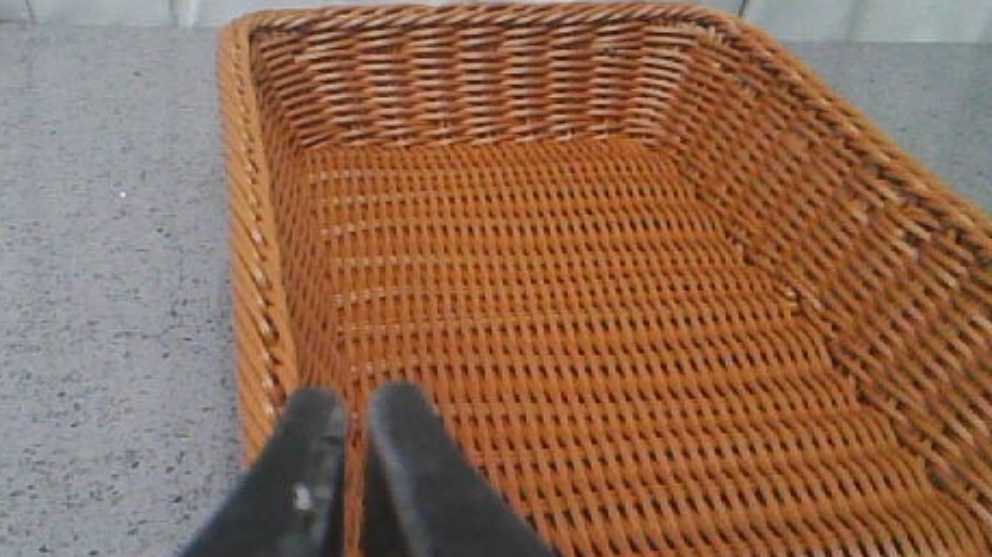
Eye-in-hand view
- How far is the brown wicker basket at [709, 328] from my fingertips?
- about 11.5 in
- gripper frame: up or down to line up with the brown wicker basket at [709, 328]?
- down
